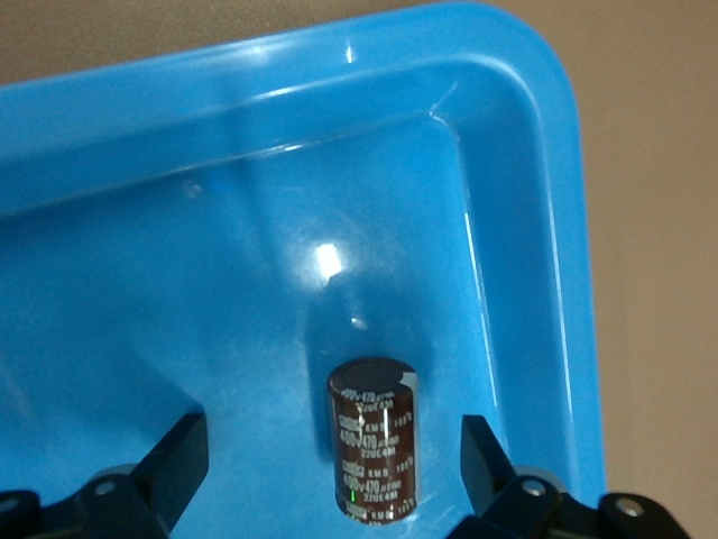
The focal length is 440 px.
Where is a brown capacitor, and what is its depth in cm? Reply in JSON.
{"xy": [371, 440], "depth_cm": 13.1}
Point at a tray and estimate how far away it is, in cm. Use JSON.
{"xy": [567, 225], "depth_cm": 12.9}
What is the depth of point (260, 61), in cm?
9.9
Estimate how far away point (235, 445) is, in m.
0.15
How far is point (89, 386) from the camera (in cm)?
13.3
